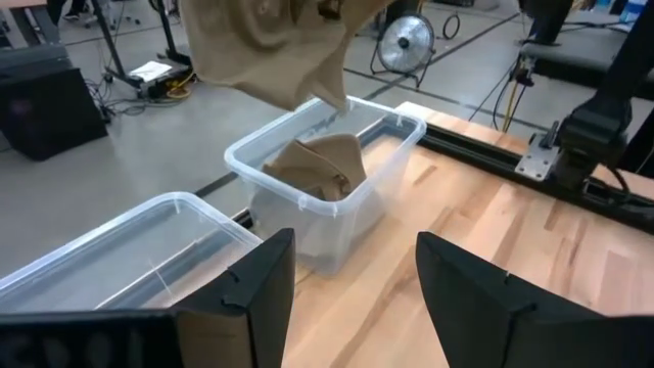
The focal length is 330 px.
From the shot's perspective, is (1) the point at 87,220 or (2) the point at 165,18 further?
(2) the point at 165,18

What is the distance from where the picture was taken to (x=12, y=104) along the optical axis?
1.897m

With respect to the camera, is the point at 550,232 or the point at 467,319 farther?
the point at 550,232

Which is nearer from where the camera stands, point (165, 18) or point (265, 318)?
point (265, 318)

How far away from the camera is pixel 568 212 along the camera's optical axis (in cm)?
56.7

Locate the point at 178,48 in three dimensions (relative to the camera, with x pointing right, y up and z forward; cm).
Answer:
(-145.8, 133.3, 315.6)

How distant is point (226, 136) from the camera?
2388mm

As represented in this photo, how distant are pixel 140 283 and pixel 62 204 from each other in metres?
1.883

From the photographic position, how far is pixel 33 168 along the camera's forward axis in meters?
2.046

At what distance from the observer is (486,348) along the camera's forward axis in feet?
0.222

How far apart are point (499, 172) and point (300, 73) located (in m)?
0.498

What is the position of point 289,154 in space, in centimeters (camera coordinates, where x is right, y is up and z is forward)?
(-5.6, 4.5, 46.0)

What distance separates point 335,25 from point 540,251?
0.447 m

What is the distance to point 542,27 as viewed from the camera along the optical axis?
750 mm

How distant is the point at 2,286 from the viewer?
27.2cm

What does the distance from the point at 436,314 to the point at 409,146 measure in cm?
37.3

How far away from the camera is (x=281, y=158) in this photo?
0.463 m
